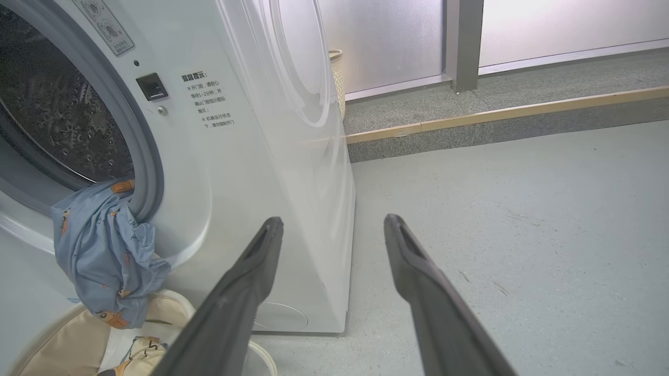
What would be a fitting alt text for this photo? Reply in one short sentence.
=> A gripper reaches toward a white front-loading washing machine with blue fabric hanging from its open drum.
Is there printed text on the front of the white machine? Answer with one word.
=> Yes
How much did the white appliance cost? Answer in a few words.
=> Can't tell from the photo.
Who is nearer to the camera, the spot at (227, 68) or the basket at (58, 339)?
=> The spot at (227, 68).
